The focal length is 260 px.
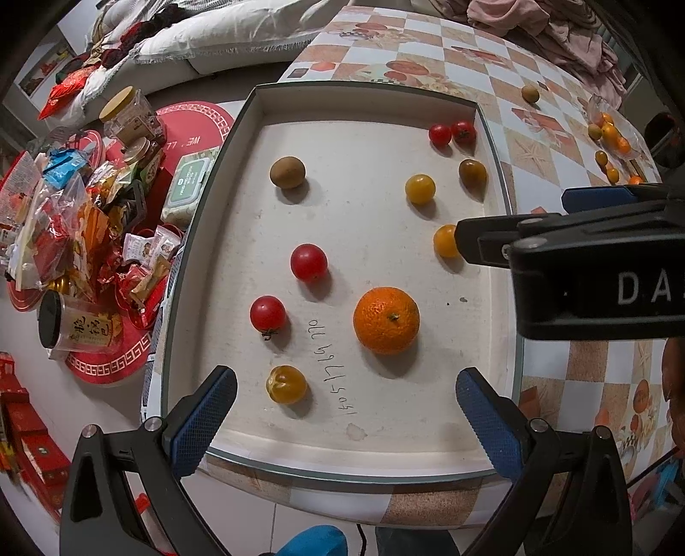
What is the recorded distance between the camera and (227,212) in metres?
0.185

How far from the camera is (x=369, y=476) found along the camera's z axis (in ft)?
0.378

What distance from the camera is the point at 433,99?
0.183 metres

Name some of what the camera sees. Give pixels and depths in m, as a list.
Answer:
- shallow white tray (364, 103): 0.199 m
- brown round fruit (287, 172): 0.168 m
- mandarin (386, 320): 0.132 m
- dark tomato (472, 174): 0.173 m

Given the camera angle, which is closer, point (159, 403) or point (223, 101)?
point (159, 403)

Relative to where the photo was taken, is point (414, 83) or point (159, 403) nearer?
point (159, 403)

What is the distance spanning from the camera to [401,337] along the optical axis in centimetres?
13.2

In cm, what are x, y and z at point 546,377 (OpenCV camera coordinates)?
(15.7, 6.6, 15.4)

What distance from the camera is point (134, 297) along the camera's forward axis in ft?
1.078

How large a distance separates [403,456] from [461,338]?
0.085 meters

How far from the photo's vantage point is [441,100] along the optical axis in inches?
7.14

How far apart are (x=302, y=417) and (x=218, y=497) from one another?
85.2 cm

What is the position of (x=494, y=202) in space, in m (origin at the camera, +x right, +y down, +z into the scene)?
(0.111, -0.067, 0.166)

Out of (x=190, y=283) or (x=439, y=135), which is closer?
(x=190, y=283)

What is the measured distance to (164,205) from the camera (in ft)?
1.171

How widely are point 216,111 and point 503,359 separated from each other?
0.723m

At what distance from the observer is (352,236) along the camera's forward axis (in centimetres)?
17.6

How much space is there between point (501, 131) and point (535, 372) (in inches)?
9.42
